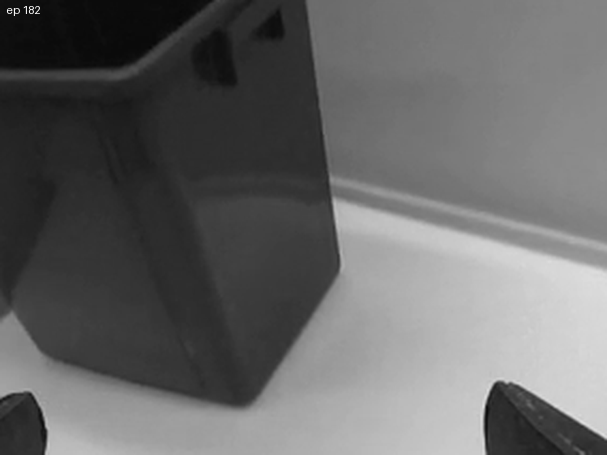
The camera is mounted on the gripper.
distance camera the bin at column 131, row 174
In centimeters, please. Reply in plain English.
Seen from the camera, the bin at column 131, row 174 lies at a depth of 57.5 cm.
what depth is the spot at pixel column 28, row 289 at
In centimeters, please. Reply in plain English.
The range from the camera to the spot at pixel column 28, row 289 is 75.7 cm.
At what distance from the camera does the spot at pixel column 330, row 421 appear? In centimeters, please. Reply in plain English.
The z-distance from the camera to the spot at pixel column 330, row 421 is 70.6 cm.
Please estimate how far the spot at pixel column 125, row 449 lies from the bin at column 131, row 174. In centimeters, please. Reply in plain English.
The straight-line distance between the spot at pixel column 125, row 449 and the bin at column 131, row 174 is 28.1 cm.
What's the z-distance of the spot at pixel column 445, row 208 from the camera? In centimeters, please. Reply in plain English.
Along the camera's viewing axis, the spot at pixel column 445, row 208 is 92.7 cm out.
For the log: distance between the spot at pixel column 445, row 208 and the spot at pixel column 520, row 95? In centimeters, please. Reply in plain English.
The distance from the spot at pixel column 445, row 208 to the spot at pixel column 520, row 95 is 16.8 cm.
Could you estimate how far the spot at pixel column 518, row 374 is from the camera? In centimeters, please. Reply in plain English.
In camera coordinates, the spot at pixel column 518, row 374 has a depth of 70.7 cm.
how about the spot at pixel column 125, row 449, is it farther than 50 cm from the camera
yep
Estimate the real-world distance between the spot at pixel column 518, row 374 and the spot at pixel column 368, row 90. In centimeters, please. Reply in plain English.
A straight line from the spot at pixel column 518, row 374 to the spot at pixel column 368, row 90 would be 36.3 cm long.
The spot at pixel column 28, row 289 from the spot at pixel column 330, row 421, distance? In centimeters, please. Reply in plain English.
The estimated distance from the spot at pixel column 330, row 421 to the spot at pixel column 28, row 289 is 29.6 cm.
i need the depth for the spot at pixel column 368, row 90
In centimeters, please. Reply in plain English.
In this image, the depth of the spot at pixel column 368, row 90 is roughly 92.3 cm.
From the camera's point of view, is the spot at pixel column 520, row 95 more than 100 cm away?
nope
